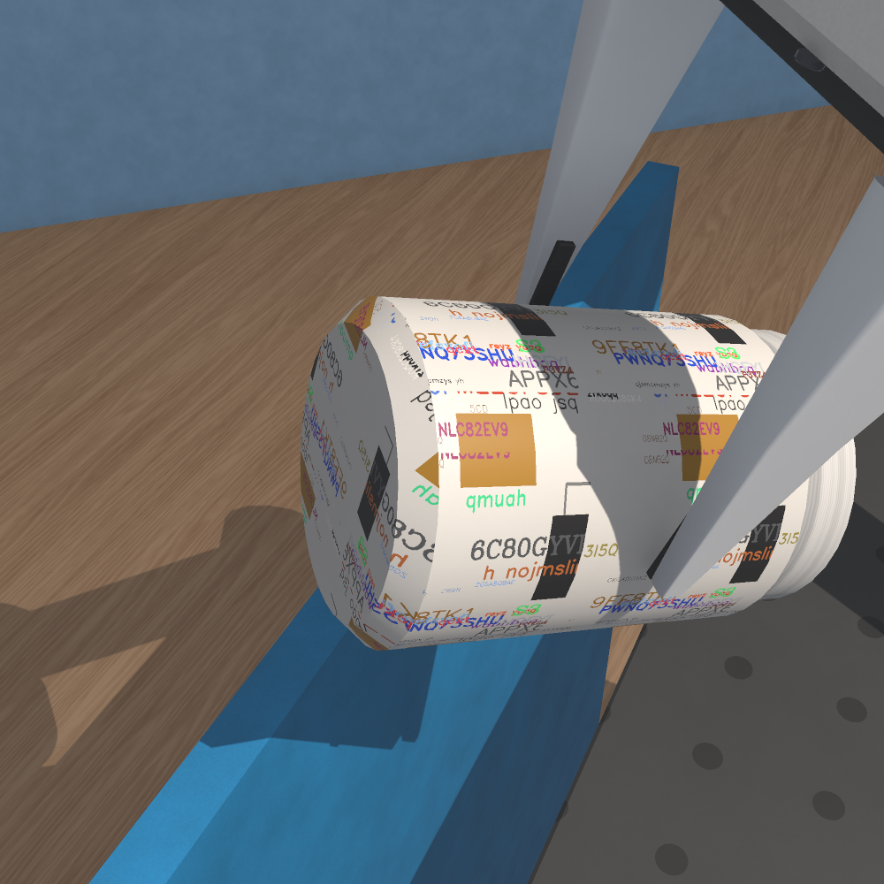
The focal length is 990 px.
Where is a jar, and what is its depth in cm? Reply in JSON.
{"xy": [536, 469], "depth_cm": 19.7}
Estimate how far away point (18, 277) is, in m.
2.223
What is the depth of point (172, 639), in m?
1.463
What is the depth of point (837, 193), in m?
2.415
